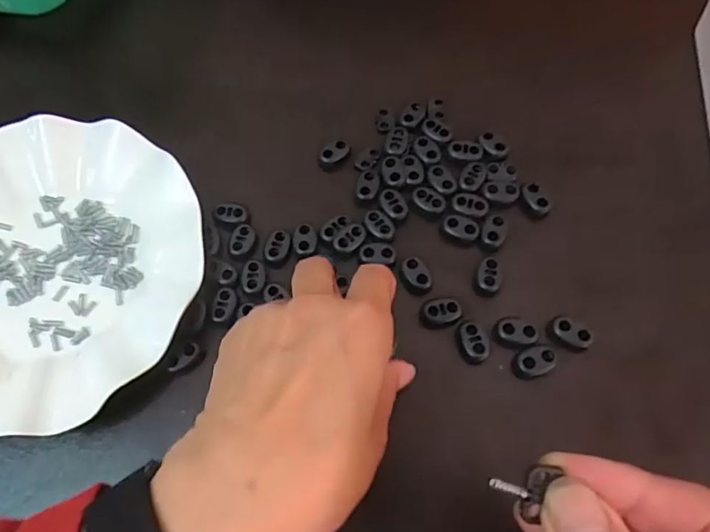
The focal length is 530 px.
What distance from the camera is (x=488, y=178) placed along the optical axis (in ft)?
1.05

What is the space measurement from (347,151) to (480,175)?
8.1 cm

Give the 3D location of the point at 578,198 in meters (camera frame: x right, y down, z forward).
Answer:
(0.128, -0.039, 0.316)

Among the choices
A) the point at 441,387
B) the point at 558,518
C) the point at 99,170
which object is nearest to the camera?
the point at 558,518

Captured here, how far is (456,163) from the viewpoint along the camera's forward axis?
0.32m

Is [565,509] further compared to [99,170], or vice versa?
[99,170]

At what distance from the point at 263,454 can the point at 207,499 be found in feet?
0.07

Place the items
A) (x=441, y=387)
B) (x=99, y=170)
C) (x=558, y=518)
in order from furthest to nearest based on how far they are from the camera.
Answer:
(x=99, y=170), (x=441, y=387), (x=558, y=518)

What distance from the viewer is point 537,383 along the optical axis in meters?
0.28

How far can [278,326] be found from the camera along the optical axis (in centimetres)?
19.4

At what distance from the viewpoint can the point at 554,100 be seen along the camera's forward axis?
1.131ft

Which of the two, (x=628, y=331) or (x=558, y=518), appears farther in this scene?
(x=628, y=331)

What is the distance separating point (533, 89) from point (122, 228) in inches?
10.76

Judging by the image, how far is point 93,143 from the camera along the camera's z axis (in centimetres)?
31.1

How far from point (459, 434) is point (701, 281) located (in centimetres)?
15.3

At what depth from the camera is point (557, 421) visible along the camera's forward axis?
268 mm

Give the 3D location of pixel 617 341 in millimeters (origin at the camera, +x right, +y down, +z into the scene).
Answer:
(133, 39, 279)

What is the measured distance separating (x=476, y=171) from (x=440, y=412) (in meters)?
0.14

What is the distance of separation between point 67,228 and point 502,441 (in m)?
0.27

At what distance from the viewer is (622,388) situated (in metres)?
0.27

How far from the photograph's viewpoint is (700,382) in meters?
0.27

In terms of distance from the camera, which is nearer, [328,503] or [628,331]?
[328,503]

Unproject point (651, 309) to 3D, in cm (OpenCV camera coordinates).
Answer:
(15.4, 2.3, 28.9)
